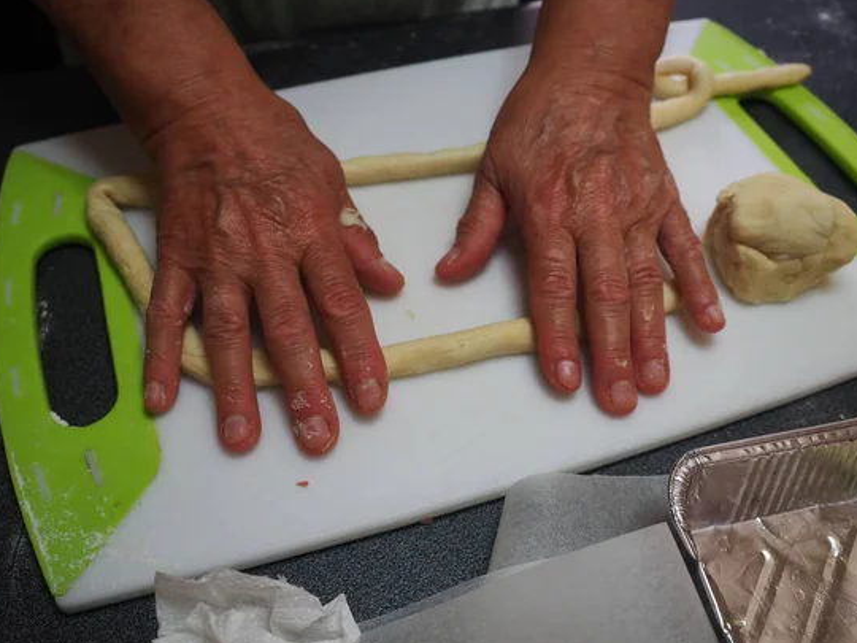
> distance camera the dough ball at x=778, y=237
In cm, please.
64.6 cm
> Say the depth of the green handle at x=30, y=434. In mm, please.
614 mm
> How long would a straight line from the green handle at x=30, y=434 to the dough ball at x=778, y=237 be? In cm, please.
37.9 cm
